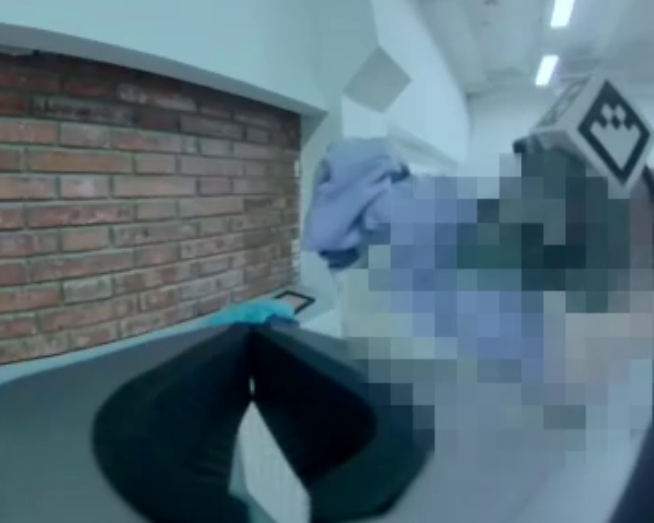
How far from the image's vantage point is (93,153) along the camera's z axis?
1.405ft

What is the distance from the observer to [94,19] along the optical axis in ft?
0.84

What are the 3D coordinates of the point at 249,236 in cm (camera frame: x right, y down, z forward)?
(-25.1, -7.7, 89.3)

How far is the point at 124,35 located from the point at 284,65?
1.656 ft

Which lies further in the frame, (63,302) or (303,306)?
(303,306)

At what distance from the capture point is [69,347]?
0.47 metres

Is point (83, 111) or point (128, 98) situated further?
point (128, 98)

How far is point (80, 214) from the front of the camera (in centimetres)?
43.9

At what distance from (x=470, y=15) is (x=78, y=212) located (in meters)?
4.04

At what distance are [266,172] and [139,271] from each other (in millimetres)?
534

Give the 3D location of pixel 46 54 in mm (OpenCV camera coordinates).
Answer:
(-557, -401, 269)

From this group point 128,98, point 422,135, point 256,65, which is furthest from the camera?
point 422,135

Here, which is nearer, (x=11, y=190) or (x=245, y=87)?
(x=11, y=190)

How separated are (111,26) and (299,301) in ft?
3.01

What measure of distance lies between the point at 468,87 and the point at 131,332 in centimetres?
594.8

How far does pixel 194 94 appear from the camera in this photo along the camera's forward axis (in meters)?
0.60

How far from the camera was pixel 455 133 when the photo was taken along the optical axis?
11.599 feet

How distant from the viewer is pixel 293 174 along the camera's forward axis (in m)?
1.03

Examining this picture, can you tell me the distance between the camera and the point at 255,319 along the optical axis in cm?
71.5

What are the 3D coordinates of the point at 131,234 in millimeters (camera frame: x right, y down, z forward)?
(-457, -43, 554)

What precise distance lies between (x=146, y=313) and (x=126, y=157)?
0.41 m

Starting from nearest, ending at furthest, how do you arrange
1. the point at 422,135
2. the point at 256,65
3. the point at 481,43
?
the point at 256,65 < the point at 422,135 < the point at 481,43

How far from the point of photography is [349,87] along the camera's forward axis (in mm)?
898
